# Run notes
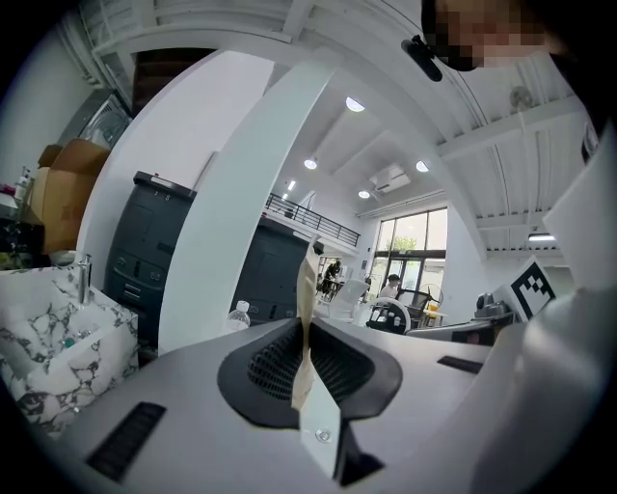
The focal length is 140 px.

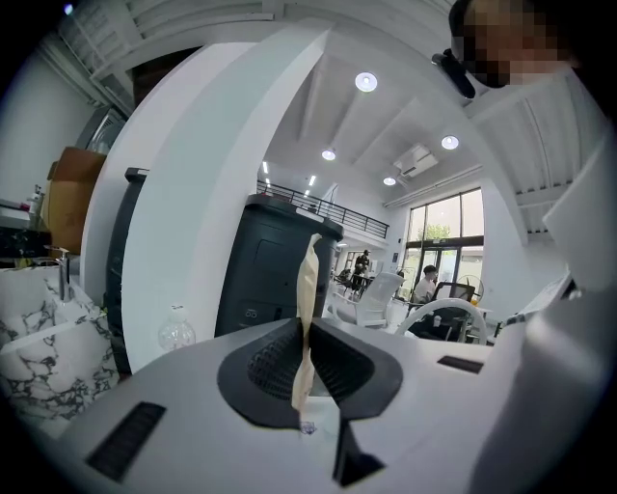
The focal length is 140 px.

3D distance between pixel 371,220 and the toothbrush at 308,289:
7.1 m
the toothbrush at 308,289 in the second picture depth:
0.1 m
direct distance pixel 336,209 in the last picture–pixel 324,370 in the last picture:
6.5 m
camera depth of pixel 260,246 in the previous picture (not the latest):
0.7 m
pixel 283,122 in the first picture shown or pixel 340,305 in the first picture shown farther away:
Pixel 340,305 in the first picture shown
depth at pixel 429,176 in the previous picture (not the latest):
4.2 m
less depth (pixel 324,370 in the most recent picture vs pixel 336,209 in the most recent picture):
Pixel 324,370 in the most recent picture
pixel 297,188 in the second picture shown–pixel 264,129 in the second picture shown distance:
6.2 m
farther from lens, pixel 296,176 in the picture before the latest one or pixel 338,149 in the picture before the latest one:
Pixel 296,176 in the picture before the latest one
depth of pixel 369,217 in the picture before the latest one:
7.2 m
